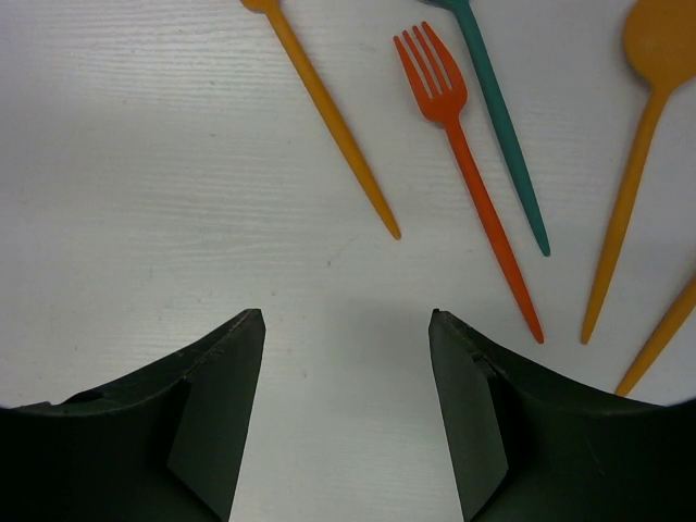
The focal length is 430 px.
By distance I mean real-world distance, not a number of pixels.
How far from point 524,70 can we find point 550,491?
0.197 metres

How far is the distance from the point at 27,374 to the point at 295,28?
0.844 feet

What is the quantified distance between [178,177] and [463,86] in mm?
151

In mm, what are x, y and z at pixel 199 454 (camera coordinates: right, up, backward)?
(-30, -40, -88)

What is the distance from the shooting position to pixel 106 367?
257 millimetres

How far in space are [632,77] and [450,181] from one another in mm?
97

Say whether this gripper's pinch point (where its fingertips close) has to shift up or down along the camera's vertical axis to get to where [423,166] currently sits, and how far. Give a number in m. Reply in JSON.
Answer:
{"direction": "up", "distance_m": 0.068}

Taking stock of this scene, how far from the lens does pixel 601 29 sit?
0.649 feet

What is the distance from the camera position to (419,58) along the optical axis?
0.200 m

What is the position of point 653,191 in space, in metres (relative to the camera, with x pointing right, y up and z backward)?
(0.156, 0.034, -0.214)

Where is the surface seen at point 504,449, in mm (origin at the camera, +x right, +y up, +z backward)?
(29, -35, -78)

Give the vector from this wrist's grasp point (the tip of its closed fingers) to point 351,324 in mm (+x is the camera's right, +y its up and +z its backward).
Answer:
(4, -16, -91)

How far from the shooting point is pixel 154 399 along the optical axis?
7.1cm

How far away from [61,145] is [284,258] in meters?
0.134

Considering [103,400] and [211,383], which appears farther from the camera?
[211,383]

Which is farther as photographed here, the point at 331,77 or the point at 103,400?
the point at 331,77

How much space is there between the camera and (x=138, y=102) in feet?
0.720

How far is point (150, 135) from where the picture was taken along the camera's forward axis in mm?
223

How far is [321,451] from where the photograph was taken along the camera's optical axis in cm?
26.1

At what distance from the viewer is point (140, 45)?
21.3 cm

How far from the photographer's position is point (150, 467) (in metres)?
0.067

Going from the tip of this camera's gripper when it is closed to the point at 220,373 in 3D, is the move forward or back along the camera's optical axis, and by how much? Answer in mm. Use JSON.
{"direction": "back", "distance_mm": 48}

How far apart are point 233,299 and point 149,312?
51mm

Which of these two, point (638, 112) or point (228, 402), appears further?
point (638, 112)

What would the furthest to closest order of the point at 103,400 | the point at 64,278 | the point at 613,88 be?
the point at 64,278 → the point at 613,88 → the point at 103,400

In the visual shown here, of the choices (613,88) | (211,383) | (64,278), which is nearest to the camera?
(211,383)

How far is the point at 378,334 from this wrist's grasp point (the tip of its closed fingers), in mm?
96
